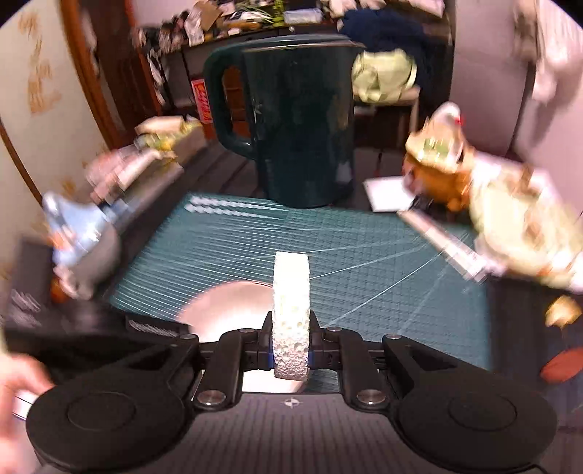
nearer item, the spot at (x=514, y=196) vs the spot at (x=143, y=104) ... The spot at (x=514, y=196).
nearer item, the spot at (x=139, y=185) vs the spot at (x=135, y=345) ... The spot at (x=135, y=345).
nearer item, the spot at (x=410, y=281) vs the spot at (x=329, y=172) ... The spot at (x=410, y=281).
